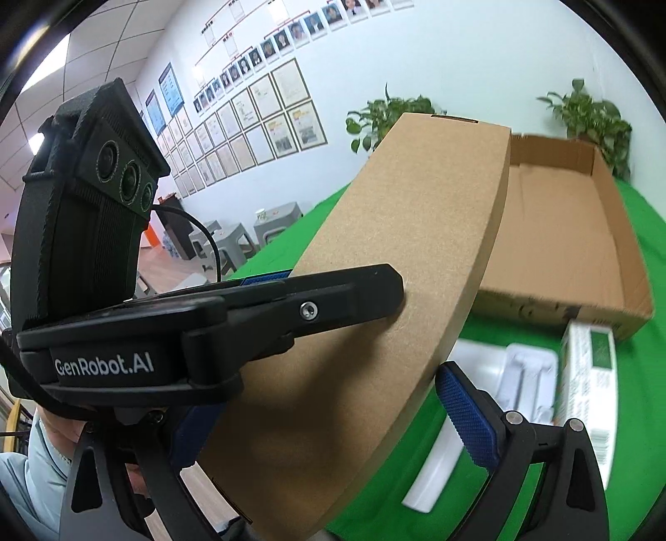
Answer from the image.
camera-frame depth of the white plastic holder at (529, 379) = 7 inches.
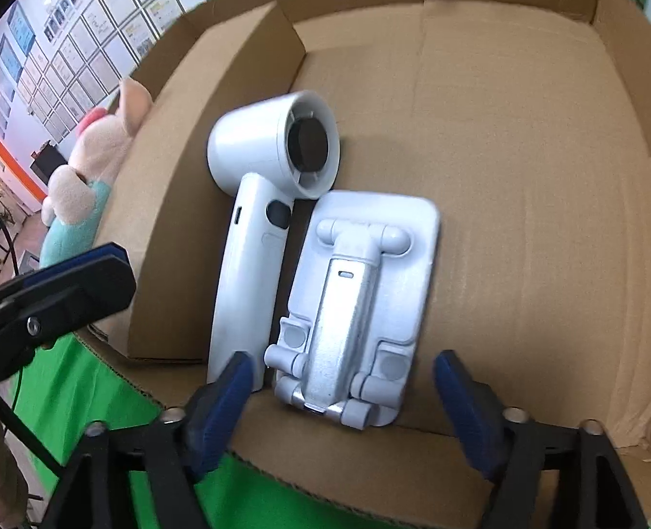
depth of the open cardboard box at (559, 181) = 5 inches.
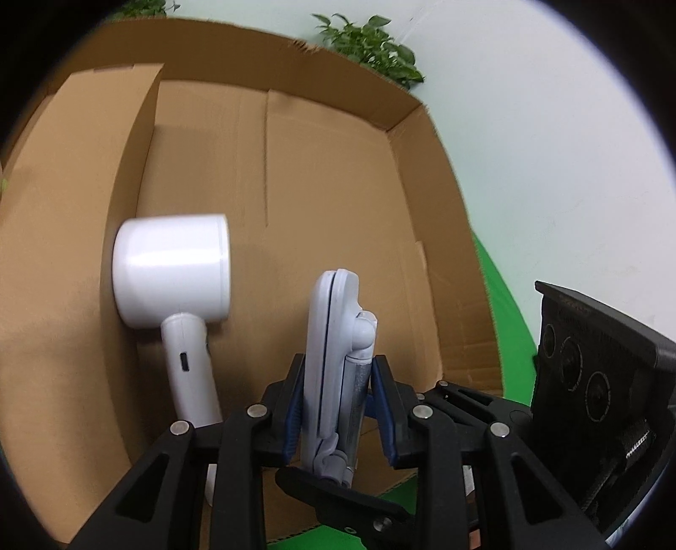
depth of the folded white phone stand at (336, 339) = 4 inches.
